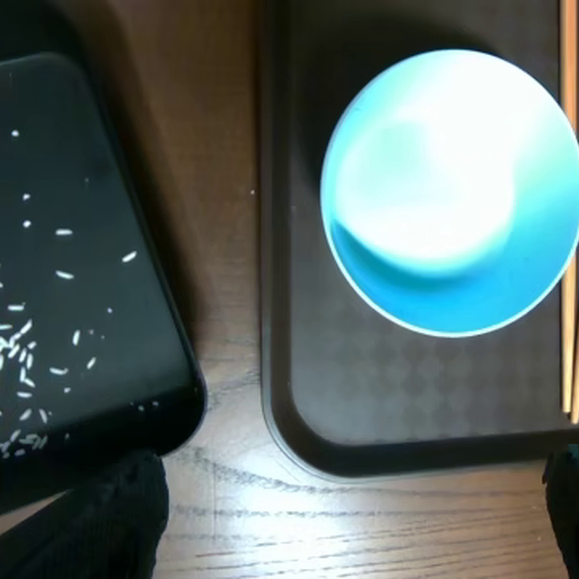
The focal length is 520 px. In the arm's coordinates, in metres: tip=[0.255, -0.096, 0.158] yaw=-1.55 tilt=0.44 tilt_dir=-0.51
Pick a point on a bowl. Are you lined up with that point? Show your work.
Bowl: at (454, 169)
Where the gripper would land: (273, 334)
Gap right in the image ≈ 0.091 m
Gap up in the image ≈ 0.081 m
Image right, in the arm's axes = (cos(yaw), sin(yaw)) = (cos(-1.55), sin(-1.55)) = (0.021, -1.000)
Image up, in the arm's axes = (-sin(yaw), cos(yaw)) = (1.000, 0.021)
Move = gap right × image right + gap up × image up = 0.091 × (0.021, -1.000) + 0.081 × (1.000, 0.021) = (0.083, -0.089) m
New position = tip + move = (0.255, -0.096) + (0.083, -0.089) = (0.338, -0.185) m
Distance to move = √(0.083² + (-0.089)²) = 0.122 m
Lined up (within 0.02 m)? 0.122 ≥ 0.02, so no
